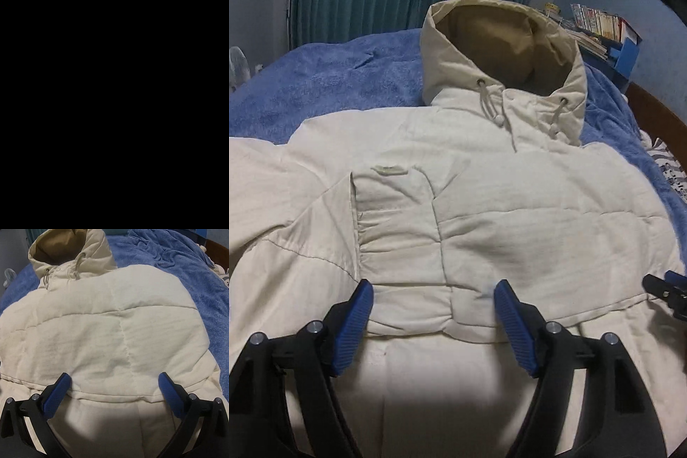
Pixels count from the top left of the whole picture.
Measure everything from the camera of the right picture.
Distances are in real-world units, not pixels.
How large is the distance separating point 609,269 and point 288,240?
0.721 feet

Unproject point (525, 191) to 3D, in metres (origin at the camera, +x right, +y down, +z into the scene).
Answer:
(0.052, -0.029, 0.159)

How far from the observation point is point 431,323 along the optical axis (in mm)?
108

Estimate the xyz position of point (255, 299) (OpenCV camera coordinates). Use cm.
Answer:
(-10.4, 3.8, 7.1)

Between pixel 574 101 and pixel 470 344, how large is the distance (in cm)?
35.9

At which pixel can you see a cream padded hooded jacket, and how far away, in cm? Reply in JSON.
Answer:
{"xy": [472, 197], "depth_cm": 14.7}

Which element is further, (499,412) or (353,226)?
(353,226)

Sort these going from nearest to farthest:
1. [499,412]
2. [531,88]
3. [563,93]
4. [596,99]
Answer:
[499,412] < [563,93] < [531,88] < [596,99]

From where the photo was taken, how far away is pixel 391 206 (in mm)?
139

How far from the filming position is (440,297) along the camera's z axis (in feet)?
0.385

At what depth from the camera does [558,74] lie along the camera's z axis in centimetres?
27.4

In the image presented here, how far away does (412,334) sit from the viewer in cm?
10.4

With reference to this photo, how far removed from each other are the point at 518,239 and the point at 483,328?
5.9 cm

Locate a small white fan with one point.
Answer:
(234, 71)

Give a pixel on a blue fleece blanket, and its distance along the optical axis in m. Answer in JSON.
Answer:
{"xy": [313, 77], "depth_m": 0.263}

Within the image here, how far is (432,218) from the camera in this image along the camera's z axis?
0.139 metres

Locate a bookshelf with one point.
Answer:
(603, 27)

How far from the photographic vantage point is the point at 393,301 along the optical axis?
110 mm

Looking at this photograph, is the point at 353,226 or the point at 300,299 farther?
the point at 353,226

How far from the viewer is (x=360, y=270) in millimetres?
116

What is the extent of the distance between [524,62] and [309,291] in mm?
417
